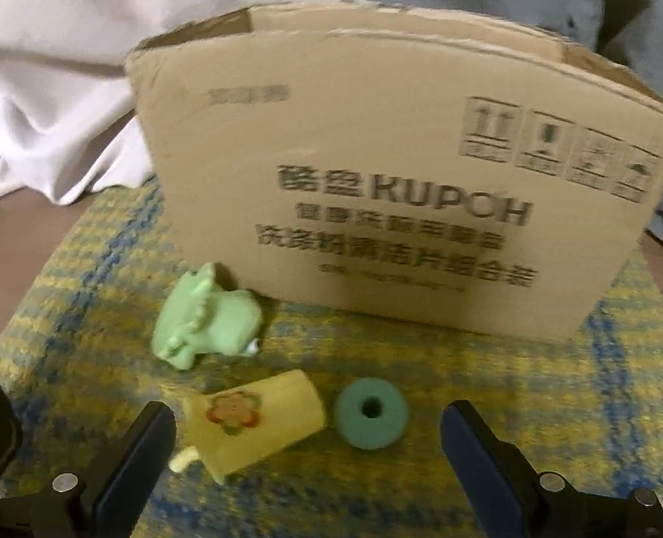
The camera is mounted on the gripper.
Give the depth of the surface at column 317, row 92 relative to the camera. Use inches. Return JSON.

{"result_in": 4.7}

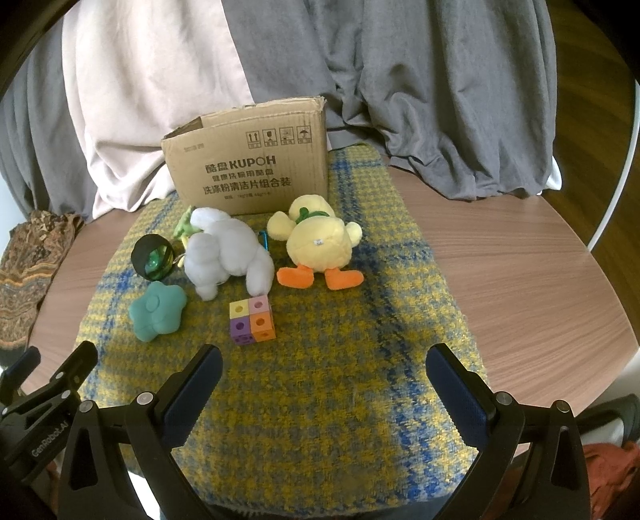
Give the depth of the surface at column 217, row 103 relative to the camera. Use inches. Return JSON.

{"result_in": 15.2}

